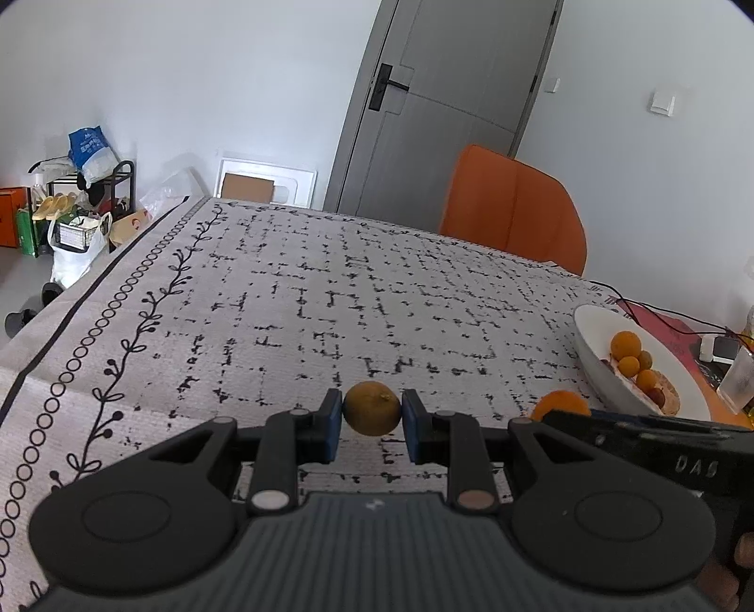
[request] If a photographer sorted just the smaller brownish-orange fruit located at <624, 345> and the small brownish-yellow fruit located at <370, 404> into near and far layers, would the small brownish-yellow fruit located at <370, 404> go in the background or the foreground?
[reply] the foreground
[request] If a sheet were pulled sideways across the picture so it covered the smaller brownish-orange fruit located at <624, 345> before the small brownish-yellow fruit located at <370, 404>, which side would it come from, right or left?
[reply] right
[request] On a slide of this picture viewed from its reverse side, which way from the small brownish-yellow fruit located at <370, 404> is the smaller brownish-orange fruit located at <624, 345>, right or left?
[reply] left
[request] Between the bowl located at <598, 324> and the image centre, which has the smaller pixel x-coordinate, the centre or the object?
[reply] the centre
